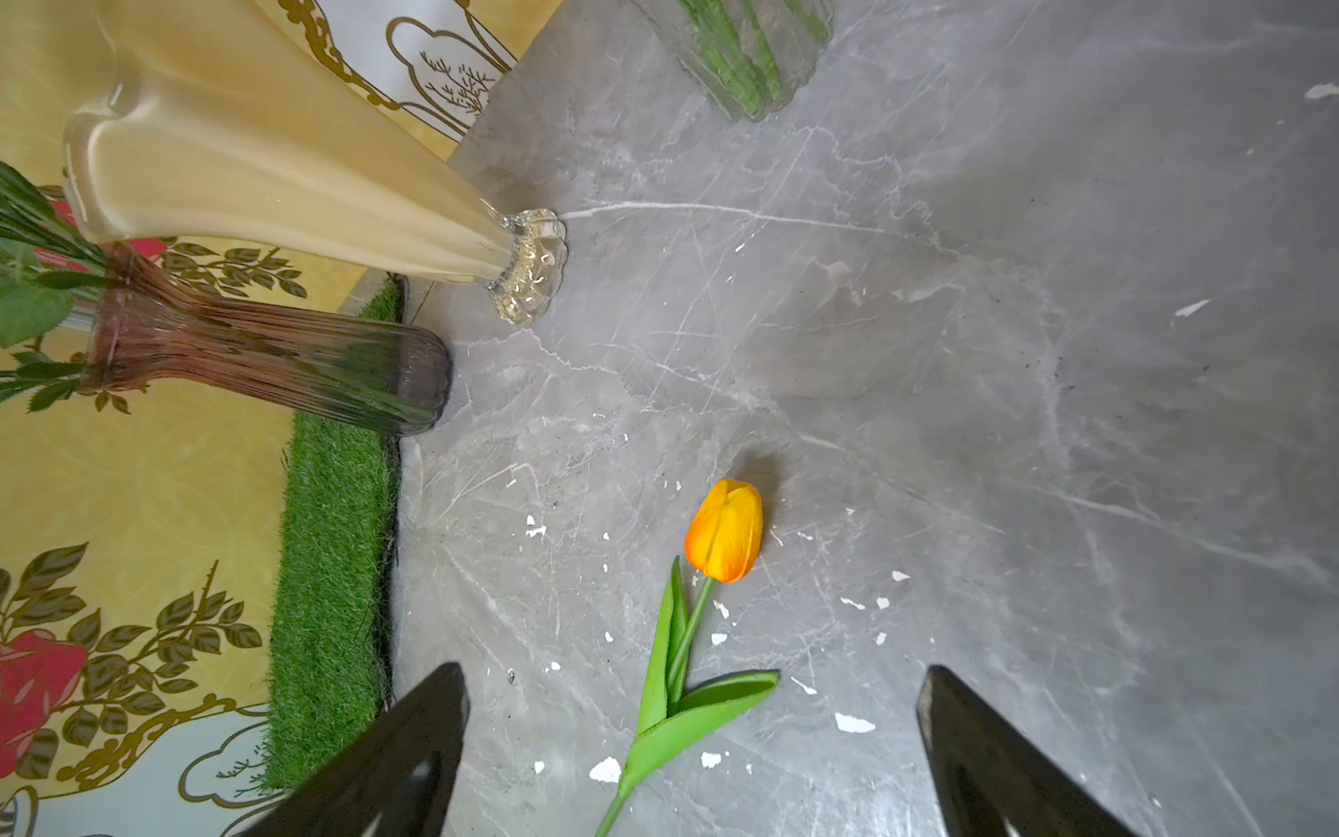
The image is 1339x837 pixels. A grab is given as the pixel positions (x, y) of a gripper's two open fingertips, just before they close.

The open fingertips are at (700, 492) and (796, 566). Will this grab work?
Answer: Yes

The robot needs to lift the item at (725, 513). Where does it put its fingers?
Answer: [[675, 523], [815, 537]]

